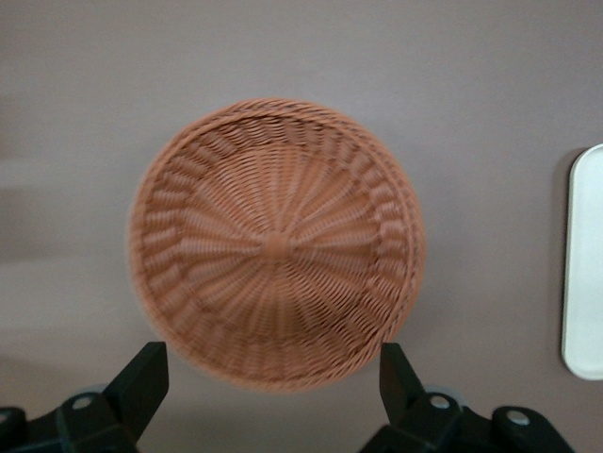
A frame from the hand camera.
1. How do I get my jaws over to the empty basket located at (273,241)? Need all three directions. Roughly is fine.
About 20 mm left, 2 mm up and 242 mm forward.
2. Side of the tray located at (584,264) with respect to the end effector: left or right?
Right for the tray located at (584,264).
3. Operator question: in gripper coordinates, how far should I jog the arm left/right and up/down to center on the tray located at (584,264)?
The in-plane displacement from the gripper axis to the tray located at (584,264) amounts to 329 mm right and 26 mm down.
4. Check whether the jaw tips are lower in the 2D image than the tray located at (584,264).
Yes.
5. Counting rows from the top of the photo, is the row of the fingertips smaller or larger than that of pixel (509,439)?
The row number is smaller for the fingertips.
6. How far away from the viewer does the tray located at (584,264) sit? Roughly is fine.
Maybe 409 mm.
